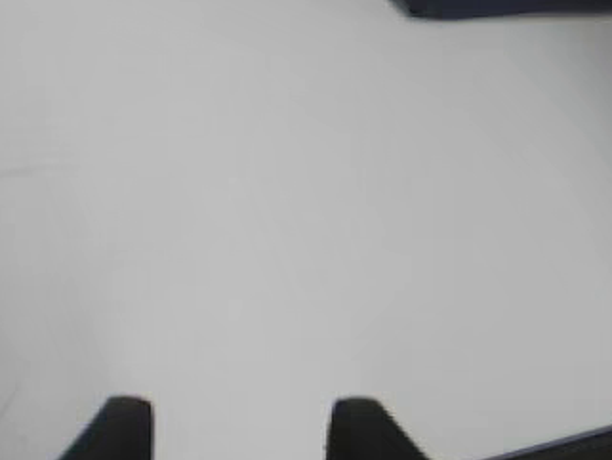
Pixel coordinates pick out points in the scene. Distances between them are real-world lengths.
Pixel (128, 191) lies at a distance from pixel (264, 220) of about 5.7 cm.
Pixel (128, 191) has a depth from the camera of 38.0 cm.
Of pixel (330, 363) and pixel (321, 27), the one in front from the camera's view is pixel (330, 363).
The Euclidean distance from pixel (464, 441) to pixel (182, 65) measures 19.7 cm.
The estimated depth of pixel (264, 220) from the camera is 38.1 cm.
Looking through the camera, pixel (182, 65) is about 41.0 cm away.
